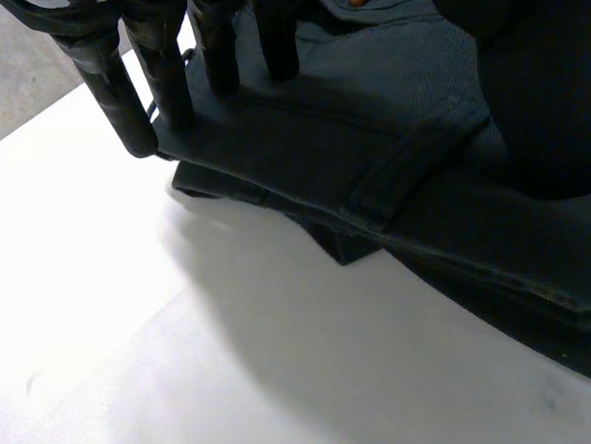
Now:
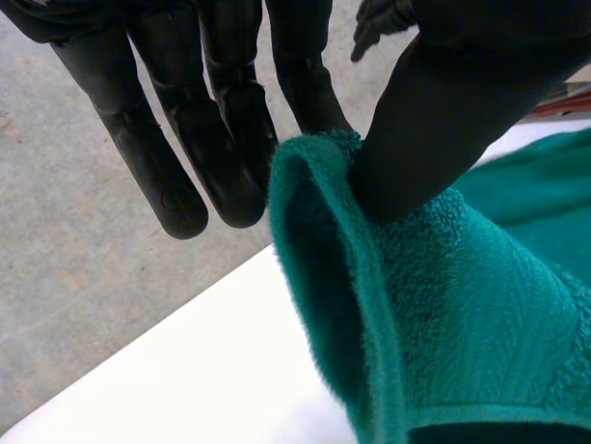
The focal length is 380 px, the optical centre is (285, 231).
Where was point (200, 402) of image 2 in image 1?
out of view
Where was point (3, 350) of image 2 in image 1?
out of view
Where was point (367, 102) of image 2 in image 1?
out of view
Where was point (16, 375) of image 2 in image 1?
out of view
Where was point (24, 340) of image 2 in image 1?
out of view
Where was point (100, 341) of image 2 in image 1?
out of view
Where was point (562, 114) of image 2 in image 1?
out of view
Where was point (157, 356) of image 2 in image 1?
out of view
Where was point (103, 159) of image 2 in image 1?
out of view
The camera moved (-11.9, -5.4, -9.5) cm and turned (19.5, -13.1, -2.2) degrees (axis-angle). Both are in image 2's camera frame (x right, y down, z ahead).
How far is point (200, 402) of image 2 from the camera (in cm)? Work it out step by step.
In image 1: out of view, so can't triangulate
Depth by eye ≈ 41.1 cm
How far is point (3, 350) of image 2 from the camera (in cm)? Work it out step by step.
In image 1: out of view, so can't triangulate
Depth by eye ≈ 60.9 cm
